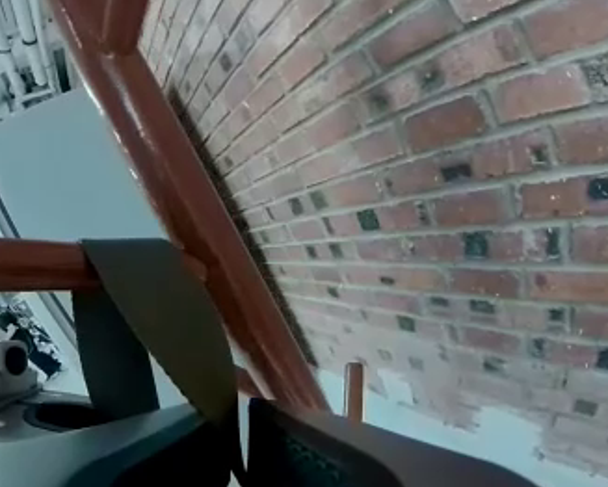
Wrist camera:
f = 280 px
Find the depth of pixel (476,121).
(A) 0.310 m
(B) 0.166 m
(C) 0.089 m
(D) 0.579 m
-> A
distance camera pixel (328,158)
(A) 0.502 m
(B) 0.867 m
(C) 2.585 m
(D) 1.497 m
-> A
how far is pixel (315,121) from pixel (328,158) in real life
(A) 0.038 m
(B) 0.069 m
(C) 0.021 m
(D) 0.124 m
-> B
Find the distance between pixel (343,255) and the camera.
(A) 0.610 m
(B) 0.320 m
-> A
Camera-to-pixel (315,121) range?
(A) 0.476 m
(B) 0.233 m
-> A
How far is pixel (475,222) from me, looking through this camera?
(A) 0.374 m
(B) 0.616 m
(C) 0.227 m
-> A
